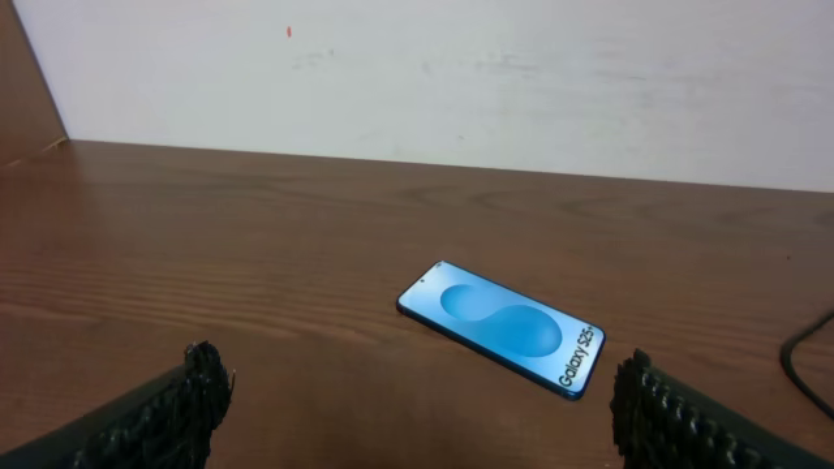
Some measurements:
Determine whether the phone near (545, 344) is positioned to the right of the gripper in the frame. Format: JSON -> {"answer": true}
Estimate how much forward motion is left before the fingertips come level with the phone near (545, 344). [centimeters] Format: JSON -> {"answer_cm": 18.3}
